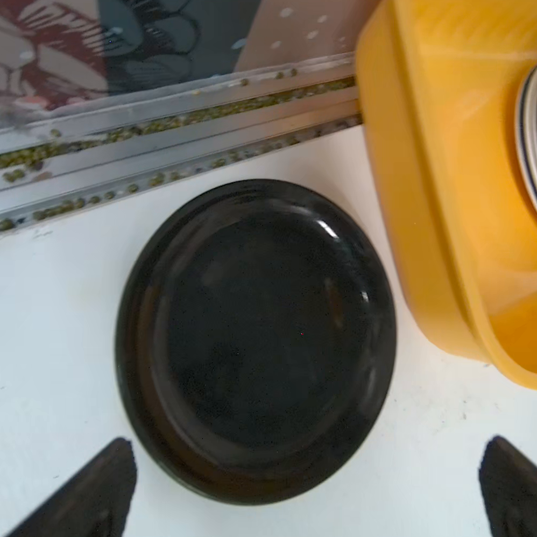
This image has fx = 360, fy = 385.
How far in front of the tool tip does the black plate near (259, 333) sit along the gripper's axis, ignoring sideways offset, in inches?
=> 3.6 in
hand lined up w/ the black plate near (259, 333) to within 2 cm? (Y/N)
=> N
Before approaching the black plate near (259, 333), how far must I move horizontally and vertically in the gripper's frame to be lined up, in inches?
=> Left 0.9 in / down 1.4 in
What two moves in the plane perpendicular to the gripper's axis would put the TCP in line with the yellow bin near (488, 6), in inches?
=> Right 5.6 in / up 4.6 in
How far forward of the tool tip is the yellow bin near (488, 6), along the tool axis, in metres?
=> 0.258 m
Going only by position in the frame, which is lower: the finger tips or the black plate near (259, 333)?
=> The finger tips
